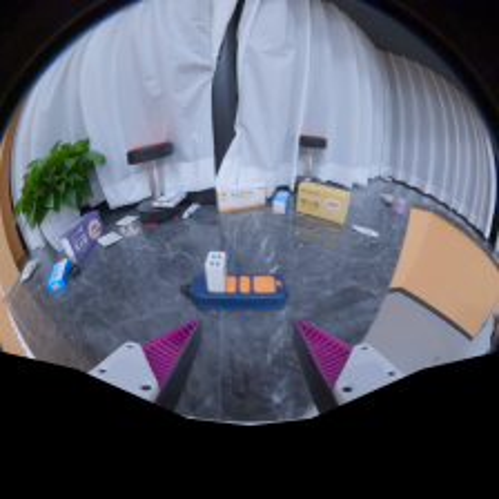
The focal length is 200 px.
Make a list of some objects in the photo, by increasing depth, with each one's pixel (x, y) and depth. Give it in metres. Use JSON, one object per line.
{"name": "white plug adapter", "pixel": [217, 261], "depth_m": 0.305}
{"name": "blue power strip", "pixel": [243, 295], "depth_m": 0.316}
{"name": "yellow box", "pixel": [315, 199], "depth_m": 0.602}
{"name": "small blue white box", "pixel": [281, 199], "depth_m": 0.650}
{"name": "white orange box", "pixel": [248, 197], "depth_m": 0.669}

